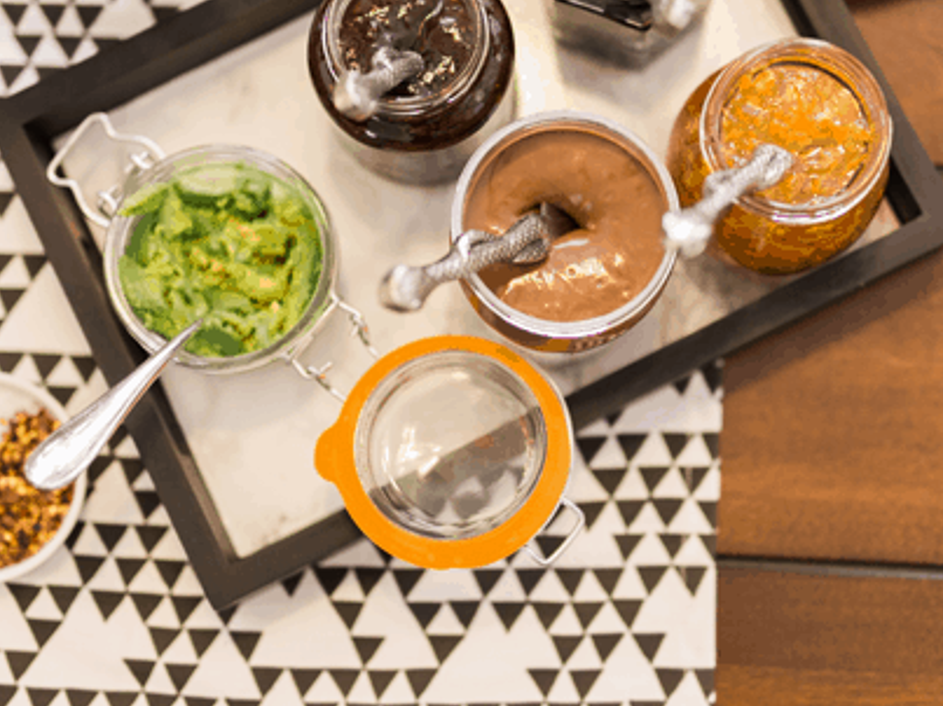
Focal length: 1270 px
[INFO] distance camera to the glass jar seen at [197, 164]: 53.0 cm
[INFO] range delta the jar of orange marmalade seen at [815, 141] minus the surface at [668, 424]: -8.9 cm
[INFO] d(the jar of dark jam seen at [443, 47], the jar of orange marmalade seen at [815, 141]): 14.6 cm
